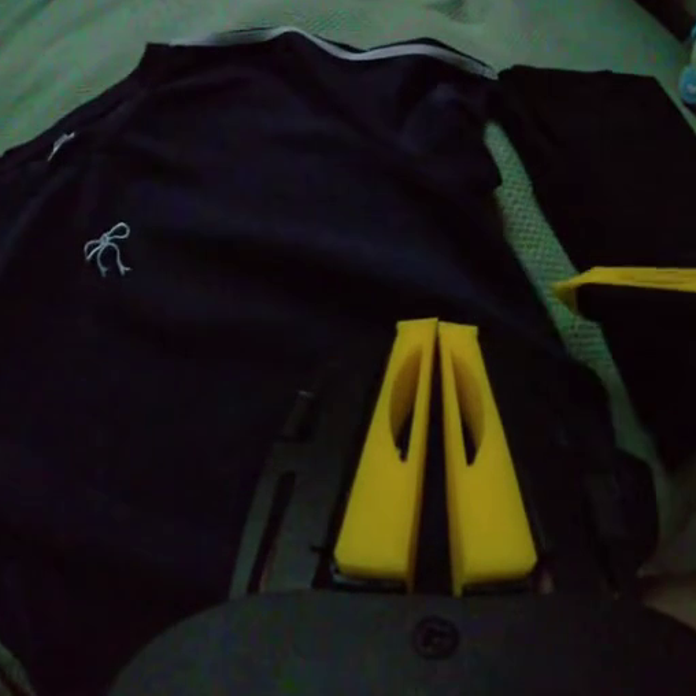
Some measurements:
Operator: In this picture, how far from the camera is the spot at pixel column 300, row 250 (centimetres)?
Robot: Roughly 33.2 centimetres.
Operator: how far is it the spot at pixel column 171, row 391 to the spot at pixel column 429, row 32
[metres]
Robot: Around 0.600 metres, point to point.
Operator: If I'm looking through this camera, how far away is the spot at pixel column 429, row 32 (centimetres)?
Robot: Looks like 47.0 centimetres.
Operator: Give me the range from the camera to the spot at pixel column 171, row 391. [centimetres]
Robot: The spot at pixel column 171, row 391 sits about 32.0 centimetres away.
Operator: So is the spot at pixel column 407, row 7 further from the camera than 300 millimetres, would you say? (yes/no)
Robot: Yes
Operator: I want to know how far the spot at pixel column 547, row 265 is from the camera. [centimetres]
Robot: Its depth is about 37.6 centimetres.
